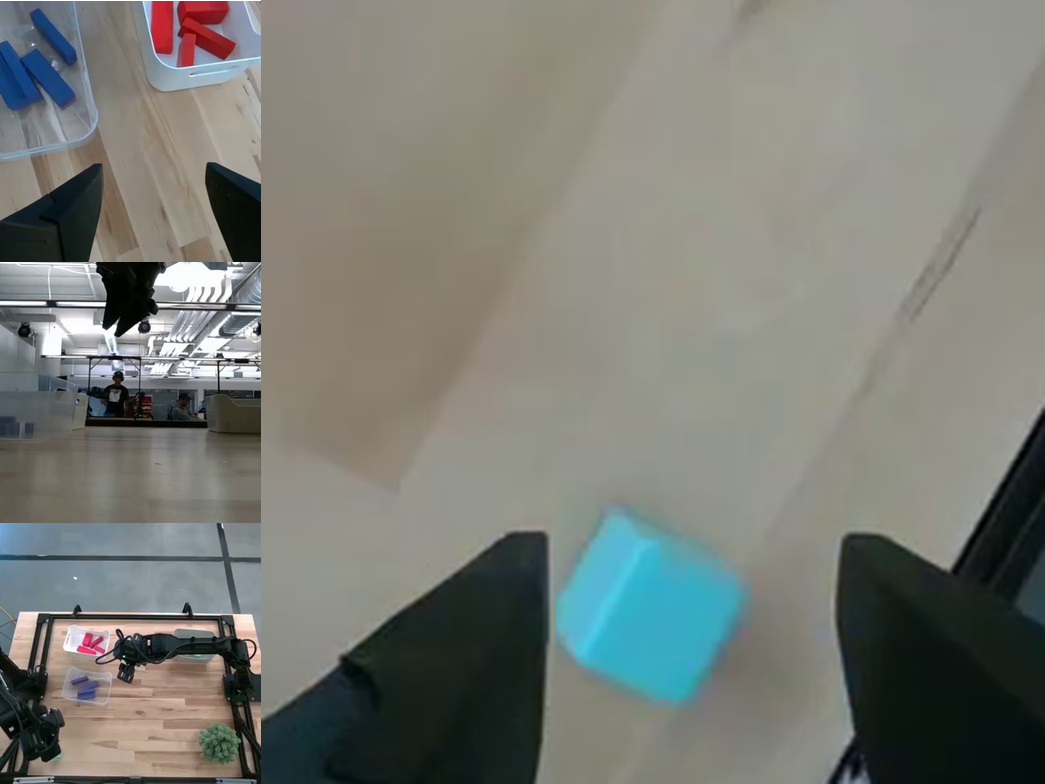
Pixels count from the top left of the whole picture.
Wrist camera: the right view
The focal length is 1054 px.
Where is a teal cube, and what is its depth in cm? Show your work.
Position in the image: (648, 610)
Edges: (571, 567), (723, 650)
Apparent span = √((723 - 571)² + (650 - 567)²) = 173 px
Actual span ≈ 4.2 cm
Distance = focal length × actual span / apparent span = 1054 × 4.2 / 173 = 25.6 cm
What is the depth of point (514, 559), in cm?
9.7
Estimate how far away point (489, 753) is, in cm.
7.2
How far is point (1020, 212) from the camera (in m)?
0.273
